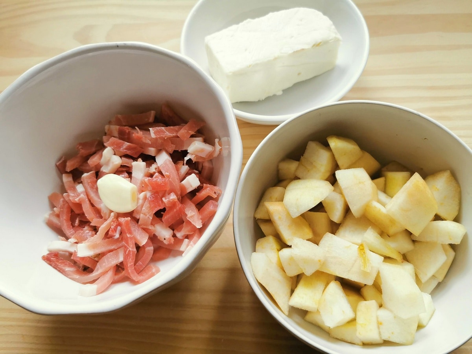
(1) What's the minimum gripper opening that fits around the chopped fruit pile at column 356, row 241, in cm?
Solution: That'd be about 11.6 centimeters.
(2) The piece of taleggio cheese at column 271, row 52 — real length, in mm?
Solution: Maybe 105 millimeters.
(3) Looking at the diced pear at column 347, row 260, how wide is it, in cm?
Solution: Approximately 2.0 centimeters.
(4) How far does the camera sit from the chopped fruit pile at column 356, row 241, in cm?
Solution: Roughly 26.8 centimeters from the viewpoint.
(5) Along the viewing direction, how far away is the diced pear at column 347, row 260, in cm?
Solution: Its depth is about 25.7 centimeters.
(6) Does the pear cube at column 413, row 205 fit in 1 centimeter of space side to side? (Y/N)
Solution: N
